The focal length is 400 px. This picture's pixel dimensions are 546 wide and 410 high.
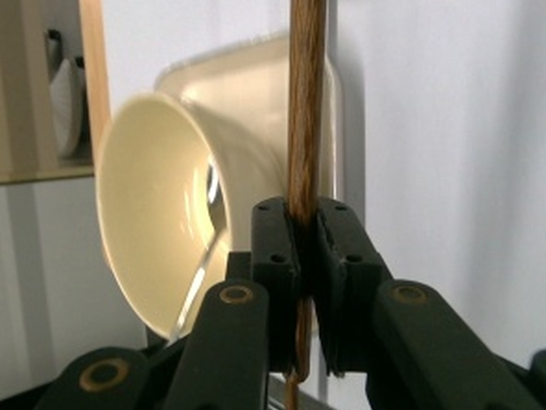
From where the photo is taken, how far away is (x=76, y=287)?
1311 millimetres

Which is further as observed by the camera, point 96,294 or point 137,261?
point 96,294

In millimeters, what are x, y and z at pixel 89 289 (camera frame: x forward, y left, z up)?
(1344, 629, -288)

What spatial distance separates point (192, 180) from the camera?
0.245 m

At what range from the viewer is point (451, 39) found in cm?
15.3

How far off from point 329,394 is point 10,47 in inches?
53.72

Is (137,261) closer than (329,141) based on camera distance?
No

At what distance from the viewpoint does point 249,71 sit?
8.73 inches

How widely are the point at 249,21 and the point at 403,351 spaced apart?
0.205 metres

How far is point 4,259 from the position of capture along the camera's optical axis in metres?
1.150

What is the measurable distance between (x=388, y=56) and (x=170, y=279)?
0.530 feet

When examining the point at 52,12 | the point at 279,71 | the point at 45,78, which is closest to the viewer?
the point at 279,71

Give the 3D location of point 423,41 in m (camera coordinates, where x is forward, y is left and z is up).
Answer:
(0.160, -0.059, 0.065)

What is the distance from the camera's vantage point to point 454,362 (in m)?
0.056

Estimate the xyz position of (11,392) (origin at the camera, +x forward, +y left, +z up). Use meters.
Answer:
(1.187, 0.801, -0.575)

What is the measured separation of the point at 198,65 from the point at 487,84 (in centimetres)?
15.8

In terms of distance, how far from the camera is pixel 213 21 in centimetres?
24.3

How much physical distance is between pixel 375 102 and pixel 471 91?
4.0 centimetres

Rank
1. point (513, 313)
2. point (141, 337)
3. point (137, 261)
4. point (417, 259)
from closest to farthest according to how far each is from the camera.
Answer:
point (513, 313), point (417, 259), point (137, 261), point (141, 337)

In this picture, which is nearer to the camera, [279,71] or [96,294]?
[279,71]

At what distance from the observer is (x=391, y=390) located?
0.068 meters

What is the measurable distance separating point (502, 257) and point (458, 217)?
0.021 meters

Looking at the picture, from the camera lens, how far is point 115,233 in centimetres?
23.1
